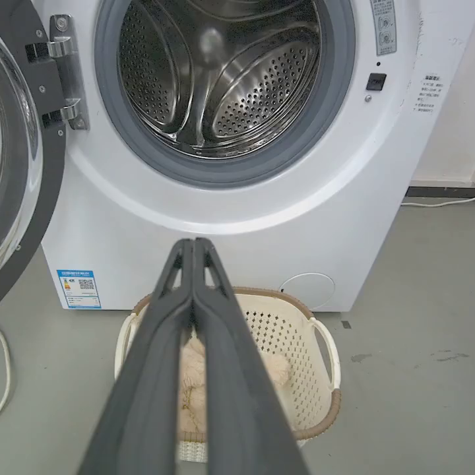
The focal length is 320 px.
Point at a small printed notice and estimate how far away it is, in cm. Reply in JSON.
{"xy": [77, 281], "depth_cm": 61.4}
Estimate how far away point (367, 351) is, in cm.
63.9
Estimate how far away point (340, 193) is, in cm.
50.2
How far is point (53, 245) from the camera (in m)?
0.562
